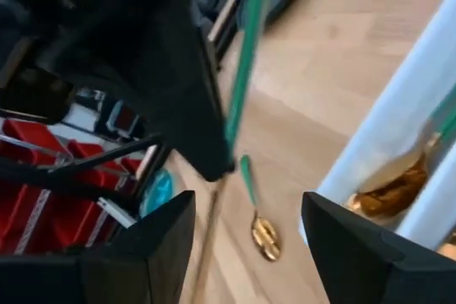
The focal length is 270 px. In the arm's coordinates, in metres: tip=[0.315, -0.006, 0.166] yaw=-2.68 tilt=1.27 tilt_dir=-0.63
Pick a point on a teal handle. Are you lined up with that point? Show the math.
Teal handle: pixel (244, 160)
Going straight down, the gripper lands at: (448, 265)
Error right in the image ≈ -0.190 m
Error up in the image ≈ 0.193 m
Image right, in the arm's axes = (cos(yaw), sin(yaw)) = (cos(-2.68), sin(-2.68)) = (-0.895, -0.445)
Image up, in the arm's axes = (-sin(yaw), cos(yaw)) = (0.445, -0.895)
Move = error right × image right + error up × image up = -0.190 × (-0.895, -0.445) + 0.193 × (0.445, -0.895) = (0.256, -0.088) m
Goal = tip + move = (0.315, -0.006) + (0.256, -0.088) = (0.571, -0.094) m
Length of the move = √(0.256² + (-0.088)²) = 0.271 m
Lined up (within 0.02 m)? 0.271 ≥ 0.02, so no
